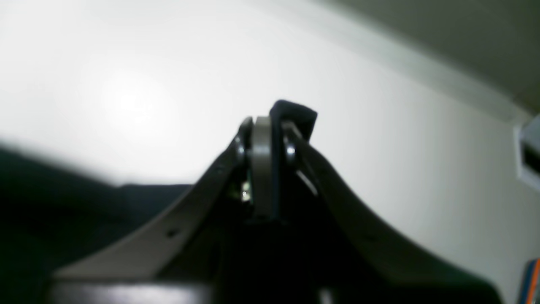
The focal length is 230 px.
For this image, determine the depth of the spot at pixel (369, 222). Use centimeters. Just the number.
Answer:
6.1
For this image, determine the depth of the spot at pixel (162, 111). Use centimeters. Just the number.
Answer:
25.9
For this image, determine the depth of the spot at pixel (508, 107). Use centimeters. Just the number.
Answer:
41.8
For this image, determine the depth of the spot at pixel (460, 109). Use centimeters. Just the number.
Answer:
38.3
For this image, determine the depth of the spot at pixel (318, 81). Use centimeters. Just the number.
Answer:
33.2
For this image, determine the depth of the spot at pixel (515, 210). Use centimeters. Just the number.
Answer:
33.0
